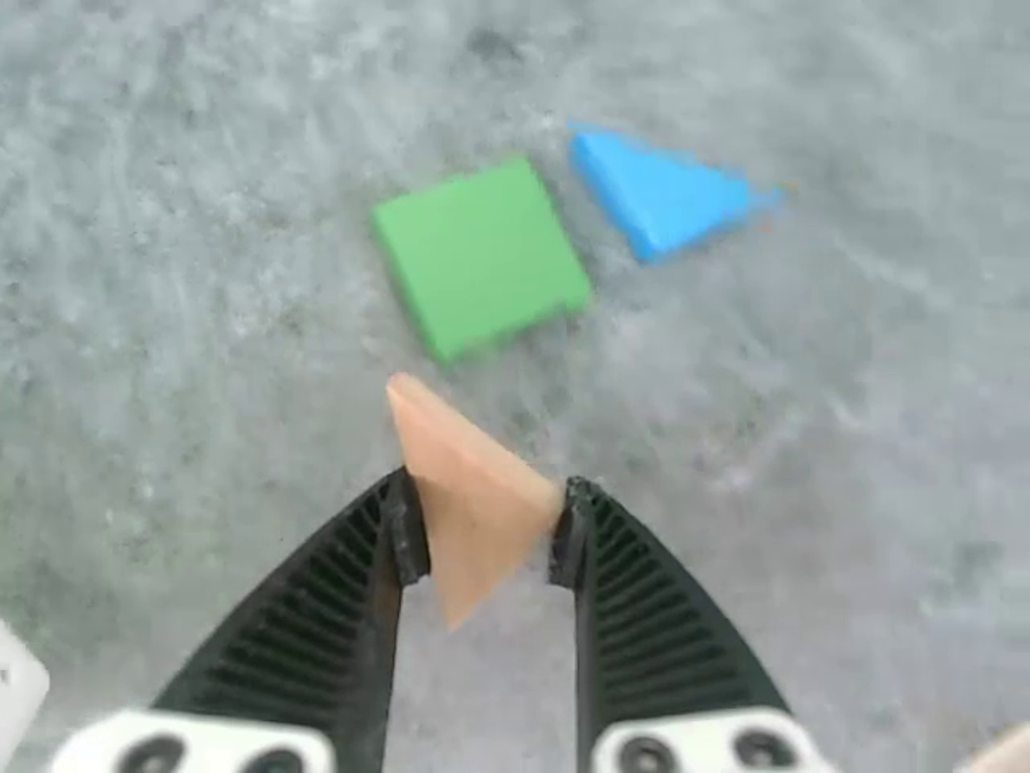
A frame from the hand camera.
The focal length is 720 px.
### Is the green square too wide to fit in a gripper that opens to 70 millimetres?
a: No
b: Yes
a

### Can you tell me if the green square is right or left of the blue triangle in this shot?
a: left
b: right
a

